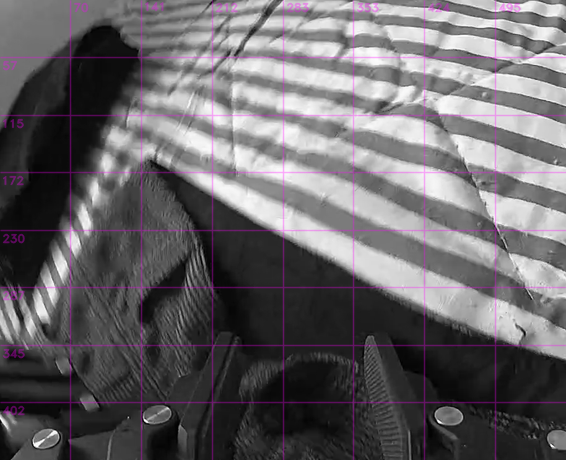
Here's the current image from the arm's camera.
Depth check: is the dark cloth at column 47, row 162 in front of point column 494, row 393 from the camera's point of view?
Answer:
nope
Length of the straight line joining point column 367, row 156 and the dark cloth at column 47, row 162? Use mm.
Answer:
~268 millimeters
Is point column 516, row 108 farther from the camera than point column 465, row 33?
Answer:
nope
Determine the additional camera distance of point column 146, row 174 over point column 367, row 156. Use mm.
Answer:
~54 millimeters
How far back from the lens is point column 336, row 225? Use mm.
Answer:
~170 millimeters
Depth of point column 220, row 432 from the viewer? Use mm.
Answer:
~83 millimeters
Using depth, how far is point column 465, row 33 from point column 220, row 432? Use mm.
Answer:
~218 millimeters
